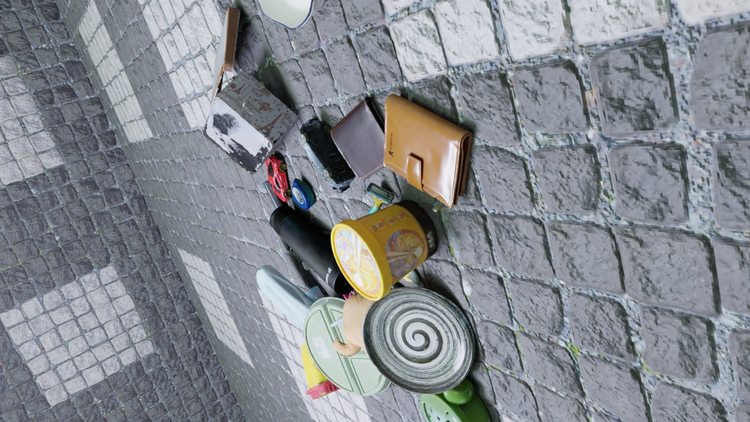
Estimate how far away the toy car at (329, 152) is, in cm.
85.9
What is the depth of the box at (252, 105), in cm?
98.9
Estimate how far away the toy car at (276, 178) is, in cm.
110.3
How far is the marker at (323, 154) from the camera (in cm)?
89.9
